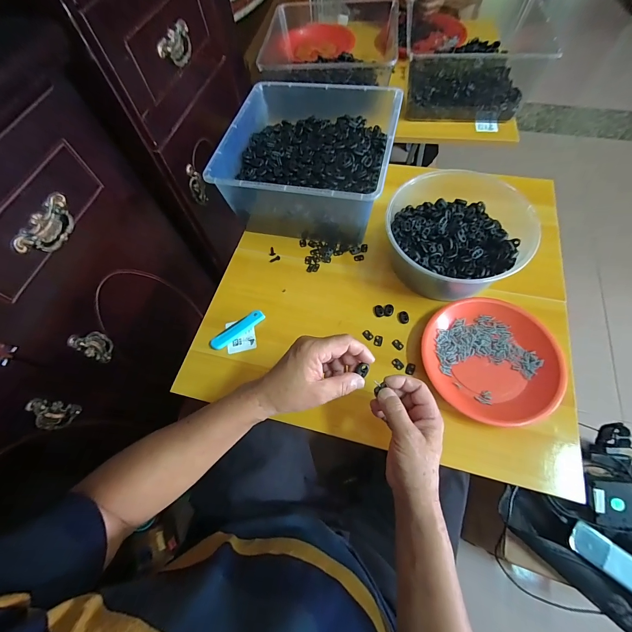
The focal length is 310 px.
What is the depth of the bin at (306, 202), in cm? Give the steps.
Edge pixels: (205, 167), (388, 167)
True span ≈ 36.1 cm
Apparent span = 388 − 205 = 183 px
Depth = focal length × true span / apparent span = 310 × 36.1 / 183 = 61.2 cm
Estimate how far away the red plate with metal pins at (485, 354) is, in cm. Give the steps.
Edge pixels: (421, 361), (565, 361)
True span ≈ 21.8 cm
Apparent span = 565 − 421 = 144 px
Depth = focal length × true span / apparent span = 310 × 21.8 / 144 = 46.9 cm
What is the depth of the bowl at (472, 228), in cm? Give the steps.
Edge pixels: (386, 233), (540, 233)
True span ≈ 26.1 cm
Apparent span = 540 − 386 = 154 px
Depth = focal length × true span / apparent span = 310 × 26.1 / 154 = 52.5 cm
